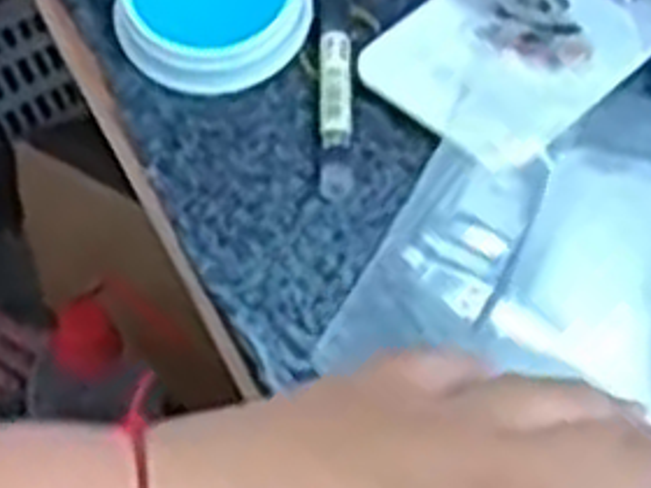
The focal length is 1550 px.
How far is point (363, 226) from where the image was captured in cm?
47.0

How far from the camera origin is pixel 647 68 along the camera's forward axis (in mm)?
507

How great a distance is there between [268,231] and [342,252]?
24mm

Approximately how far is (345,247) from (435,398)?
0.096 metres

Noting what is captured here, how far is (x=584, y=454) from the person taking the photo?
37.9cm

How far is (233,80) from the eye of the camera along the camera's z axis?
1.632 feet

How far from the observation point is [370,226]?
469 millimetres

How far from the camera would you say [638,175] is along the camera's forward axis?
1.526 ft

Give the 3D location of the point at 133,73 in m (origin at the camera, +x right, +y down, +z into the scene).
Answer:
(-0.062, -0.055, 0.500)

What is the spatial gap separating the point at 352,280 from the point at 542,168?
0.223 feet

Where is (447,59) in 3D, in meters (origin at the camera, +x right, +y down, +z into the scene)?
(0.038, -0.059, 0.499)

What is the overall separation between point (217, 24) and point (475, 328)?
0.414 feet

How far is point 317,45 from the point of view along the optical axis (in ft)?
1.632

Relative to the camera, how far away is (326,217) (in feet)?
1.544

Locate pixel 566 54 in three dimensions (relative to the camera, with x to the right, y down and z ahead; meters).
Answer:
(0.076, -0.061, 0.506)

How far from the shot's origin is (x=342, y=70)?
49.4 cm

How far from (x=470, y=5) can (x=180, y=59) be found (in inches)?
3.85

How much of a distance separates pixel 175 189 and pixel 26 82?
79.1 centimetres
